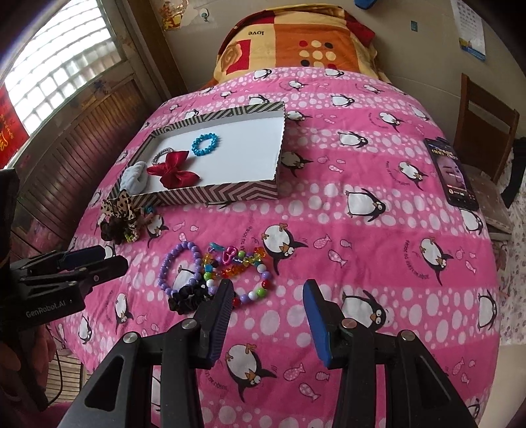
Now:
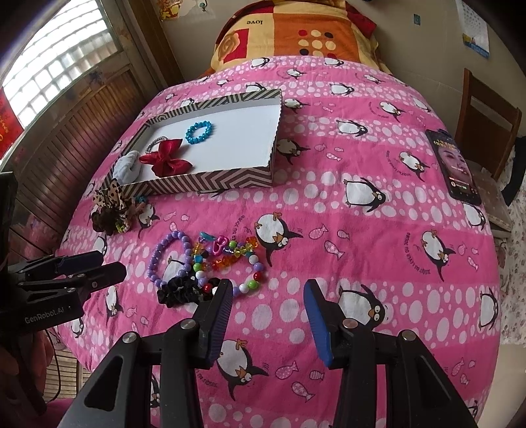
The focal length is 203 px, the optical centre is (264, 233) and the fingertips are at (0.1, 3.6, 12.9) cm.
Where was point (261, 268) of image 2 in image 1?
[269, 277]
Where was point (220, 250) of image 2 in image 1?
[230, 260]
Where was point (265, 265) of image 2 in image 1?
[273, 274]
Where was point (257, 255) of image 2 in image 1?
[265, 264]
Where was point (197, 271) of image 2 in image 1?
[207, 280]
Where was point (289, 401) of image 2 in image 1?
[297, 402]
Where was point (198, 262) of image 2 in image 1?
[208, 271]
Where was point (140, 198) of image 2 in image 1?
[148, 208]
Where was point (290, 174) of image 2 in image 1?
[294, 186]
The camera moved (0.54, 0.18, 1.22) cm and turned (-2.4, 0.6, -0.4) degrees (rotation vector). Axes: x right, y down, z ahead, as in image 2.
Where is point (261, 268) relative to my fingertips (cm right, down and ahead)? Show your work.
Same point in image 1: (269, 277)
Lens distortion: small
With the camera's turn undone = (269, 277) rotated by (2.4, -0.6, 0.4) degrees = (267, 268)
Disparity in x = 267 − 261 = 6 px, too small to triangulate
Estimated depth ≈ 19.7 cm
Right of the camera = (x − centre x) × depth / focal length = (261 − 264) × 19.7 / 203 = -0.3 cm
Down from the camera = (y − centre y) × depth / focal length = (268 − 233) × 19.7 / 203 = 3.4 cm
Offset = (right, down, depth) − fingertips = (-0.3, 3.4, 19.7) − (0.1, 3.6, 12.9) = (-0.4, -0.2, 6.8) cm
Between the fingers? no
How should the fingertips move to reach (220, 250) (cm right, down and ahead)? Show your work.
Same point in image 1: (230, 260)
Lens distortion: small
With the camera's turn undone = (230, 260) rotated by (2.4, -0.6, 0.4) degrees = (228, 251)
Disparity in x = 228 − 220 = 8 px, too small to triangulate
Estimated depth ≈ 20.4 cm
Right of the camera = (x − centre x) × depth / focal length = (220 − 264) × 20.4 / 203 = -4.4 cm
Down from the camera = (y − centre y) × depth / focal length = (250 − 233) × 20.4 / 203 = 1.7 cm
Offset = (right, down, depth) − fingertips = (-4.4, 1.7, 20.4) − (0.1, 3.6, 12.9) = (-4.5, -1.9, 7.5) cm
Between the fingers? no
